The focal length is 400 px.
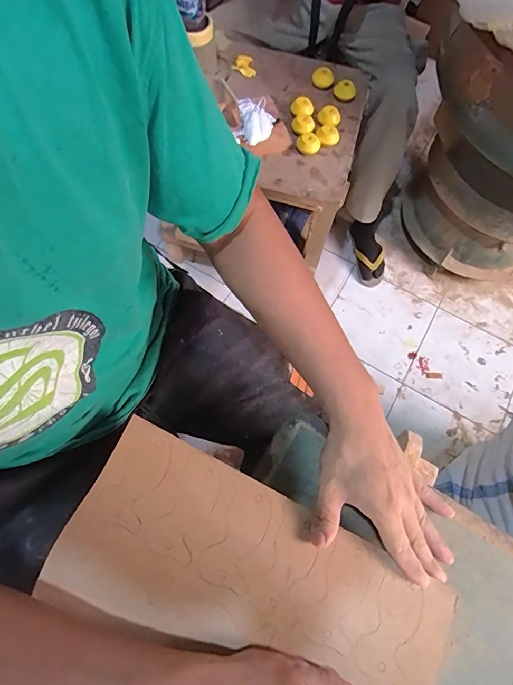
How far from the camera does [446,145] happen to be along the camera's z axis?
3.381 feet

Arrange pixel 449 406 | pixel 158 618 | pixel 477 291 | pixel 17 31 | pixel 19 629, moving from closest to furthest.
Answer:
pixel 17 31, pixel 19 629, pixel 158 618, pixel 449 406, pixel 477 291

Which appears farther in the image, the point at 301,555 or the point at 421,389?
the point at 421,389

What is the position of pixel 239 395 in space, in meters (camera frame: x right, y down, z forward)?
(-0.024, 0.073, 0.556)

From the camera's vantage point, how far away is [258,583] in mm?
376

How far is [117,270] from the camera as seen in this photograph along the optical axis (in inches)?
12.70

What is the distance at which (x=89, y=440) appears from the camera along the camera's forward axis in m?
0.46

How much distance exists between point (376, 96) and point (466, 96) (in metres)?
0.29

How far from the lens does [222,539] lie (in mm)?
384

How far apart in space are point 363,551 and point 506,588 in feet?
0.52

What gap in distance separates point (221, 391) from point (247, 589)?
24.2 centimetres

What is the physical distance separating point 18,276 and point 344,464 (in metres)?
0.30

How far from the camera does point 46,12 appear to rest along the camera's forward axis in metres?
0.20

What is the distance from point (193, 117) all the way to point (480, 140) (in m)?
0.85

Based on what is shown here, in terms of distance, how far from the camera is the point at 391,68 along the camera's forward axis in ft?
3.38

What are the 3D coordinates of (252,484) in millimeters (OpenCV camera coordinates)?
(-4, 144, 405)

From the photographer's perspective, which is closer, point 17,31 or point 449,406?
point 17,31

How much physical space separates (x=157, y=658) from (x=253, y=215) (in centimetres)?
37.9

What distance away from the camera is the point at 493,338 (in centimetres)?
125.4

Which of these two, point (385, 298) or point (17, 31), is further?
point (385, 298)

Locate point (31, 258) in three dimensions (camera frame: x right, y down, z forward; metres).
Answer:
(-0.138, -0.052, 0.246)

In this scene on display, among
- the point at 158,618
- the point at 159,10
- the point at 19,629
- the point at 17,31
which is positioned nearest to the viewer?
the point at 17,31

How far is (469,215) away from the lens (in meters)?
1.10
